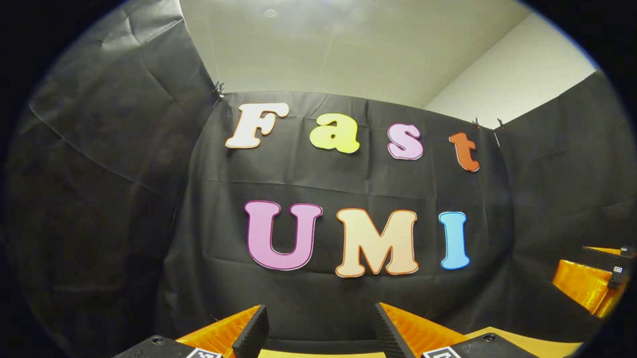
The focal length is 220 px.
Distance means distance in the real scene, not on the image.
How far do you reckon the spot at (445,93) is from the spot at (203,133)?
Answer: Straight line: 258.7 cm.
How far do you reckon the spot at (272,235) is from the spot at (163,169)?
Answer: Straight line: 54.0 cm.
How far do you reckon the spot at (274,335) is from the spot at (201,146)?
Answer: Straight line: 103.9 cm.
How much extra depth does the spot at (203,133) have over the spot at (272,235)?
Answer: It's 21.1 cm deeper.
